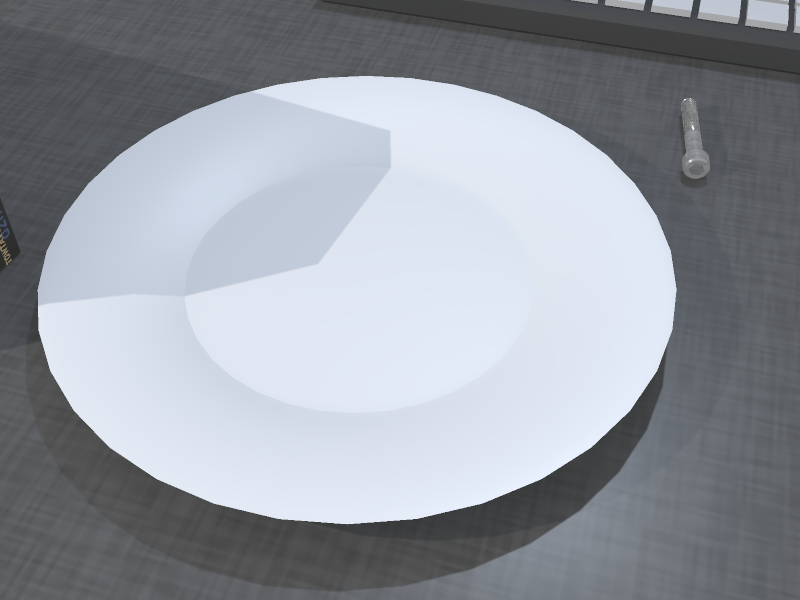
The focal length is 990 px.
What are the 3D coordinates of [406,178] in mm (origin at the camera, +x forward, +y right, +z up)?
(350, 2, 43)

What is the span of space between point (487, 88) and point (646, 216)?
10.5 centimetres

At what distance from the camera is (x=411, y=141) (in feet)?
1.172

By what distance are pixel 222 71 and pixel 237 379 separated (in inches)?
6.59

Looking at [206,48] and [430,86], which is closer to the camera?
[430,86]

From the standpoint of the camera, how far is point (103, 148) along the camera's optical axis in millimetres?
368

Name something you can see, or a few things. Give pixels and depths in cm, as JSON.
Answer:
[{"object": "plate", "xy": [356, 299], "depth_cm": 30.8}]

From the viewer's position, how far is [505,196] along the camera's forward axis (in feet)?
1.113

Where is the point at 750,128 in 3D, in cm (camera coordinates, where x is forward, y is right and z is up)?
(37.7, 13.3, 6.5)

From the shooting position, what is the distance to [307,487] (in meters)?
0.250

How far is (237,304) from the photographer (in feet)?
1.007

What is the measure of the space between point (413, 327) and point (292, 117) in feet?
0.349

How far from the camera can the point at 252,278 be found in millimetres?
315

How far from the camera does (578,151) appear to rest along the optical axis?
345 millimetres

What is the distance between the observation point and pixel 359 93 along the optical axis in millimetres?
370

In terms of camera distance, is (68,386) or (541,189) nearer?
(68,386)

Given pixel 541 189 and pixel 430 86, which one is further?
pixel 430 86

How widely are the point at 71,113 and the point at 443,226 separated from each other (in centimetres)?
15.8
